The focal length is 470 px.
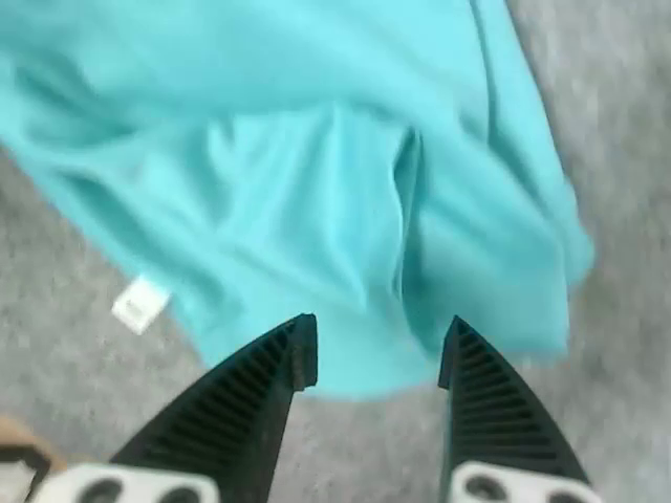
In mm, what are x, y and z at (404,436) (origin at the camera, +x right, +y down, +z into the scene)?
(27, 86, 222)

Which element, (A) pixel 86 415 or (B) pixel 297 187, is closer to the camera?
(B) pixel 297 187

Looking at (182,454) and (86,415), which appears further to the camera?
(86,415)

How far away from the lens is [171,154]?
0.161 meters

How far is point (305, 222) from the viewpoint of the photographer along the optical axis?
0.159 m

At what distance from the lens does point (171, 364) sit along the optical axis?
206 millimetres

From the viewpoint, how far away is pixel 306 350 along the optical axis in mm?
121

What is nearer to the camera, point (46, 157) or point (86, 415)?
point (46, 157)

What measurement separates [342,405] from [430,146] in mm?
124

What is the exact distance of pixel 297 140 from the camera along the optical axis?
0.514 feet

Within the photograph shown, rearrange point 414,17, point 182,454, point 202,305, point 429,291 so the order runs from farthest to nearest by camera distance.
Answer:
point 202,305
point 429,291
point 414,17
point 182,454

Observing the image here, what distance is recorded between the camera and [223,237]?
0.551 feet

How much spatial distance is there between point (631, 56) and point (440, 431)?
0.555 ft

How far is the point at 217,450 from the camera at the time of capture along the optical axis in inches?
3.28

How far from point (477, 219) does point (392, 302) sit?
0.041m

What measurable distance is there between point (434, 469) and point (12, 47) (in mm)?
243

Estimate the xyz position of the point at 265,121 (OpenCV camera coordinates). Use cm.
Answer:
(-2.7, -4.5, 16.1)

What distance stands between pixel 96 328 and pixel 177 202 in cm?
7.5

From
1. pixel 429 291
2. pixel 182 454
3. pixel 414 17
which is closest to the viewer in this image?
pixel 182 454

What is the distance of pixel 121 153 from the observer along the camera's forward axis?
0.524 feet

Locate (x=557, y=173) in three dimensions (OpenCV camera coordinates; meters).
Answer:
(0.073, -0.027, 0.164)

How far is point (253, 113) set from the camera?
0.162 meters
